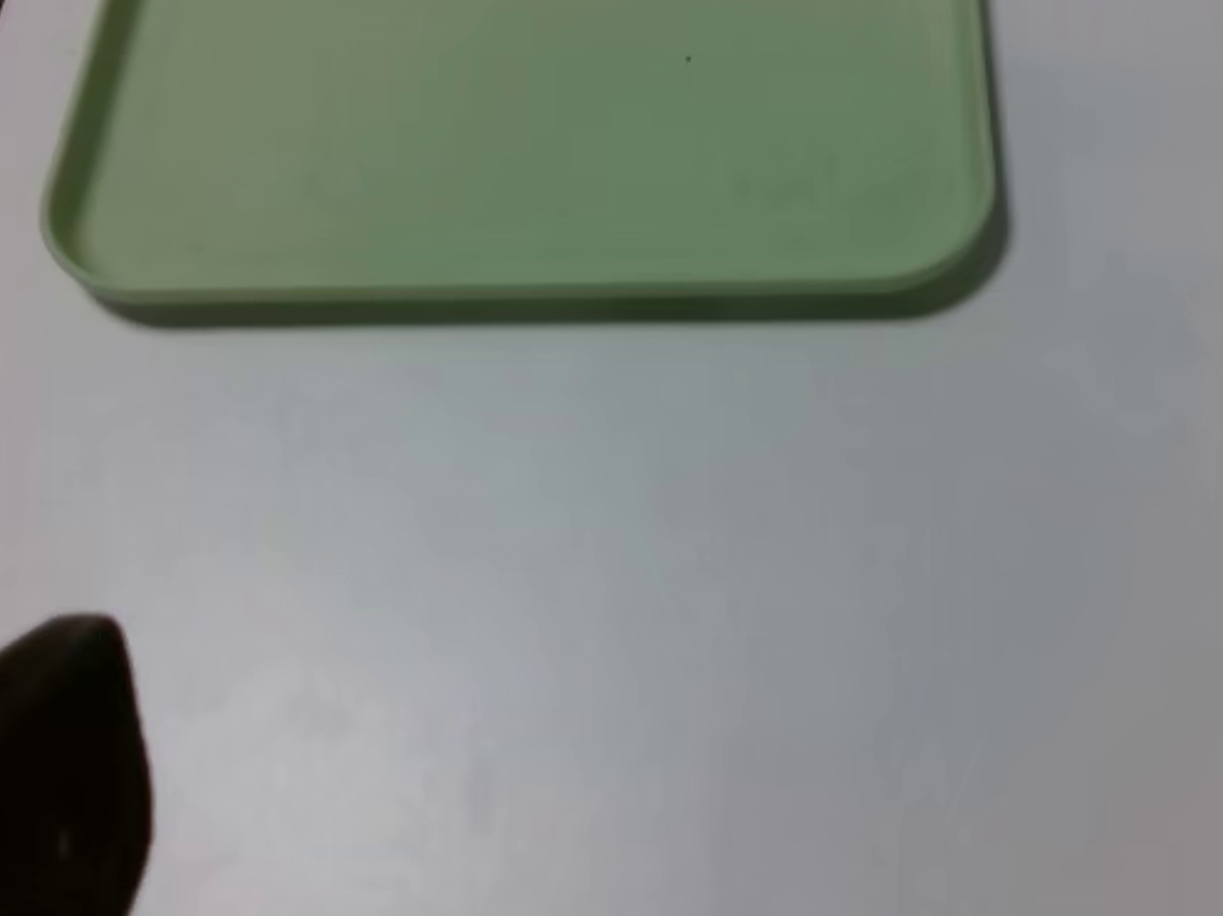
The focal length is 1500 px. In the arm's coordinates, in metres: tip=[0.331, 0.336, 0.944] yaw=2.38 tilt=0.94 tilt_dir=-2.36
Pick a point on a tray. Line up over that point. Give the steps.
Tray: pixel (484, 21)
Spot straight below the gripper: below the picture
Gap right in the picture ~ -0.055 m
Gap up in the picture ~ 0.254 m
Picture right, in the arm's axes = (cos(yaw), sin(yaw)) = (cos(2.38), sin(2.38)) = (-0.724, 0.690)
Picture up, in the arm's axes = (-sin(yaw), cos(yaw)) = (-0.690, -0.724)
Move = gap right * picture right + gap up * picture up = -0.055 * (-0.724, 0.690) + 0.254 * (-0.690, -0.724) = (-0.135, -0.222) m
Goal = tip + move = (0.331, 0.336) + (-0.135, -0.222) = (0.196, 0.114) m
Distance to move = sqrt((-0.135)**2 + (-0.222)**2) = 0.260 m
Lined up already (within 0.02 m)? 0.260 >= 0.02, so no
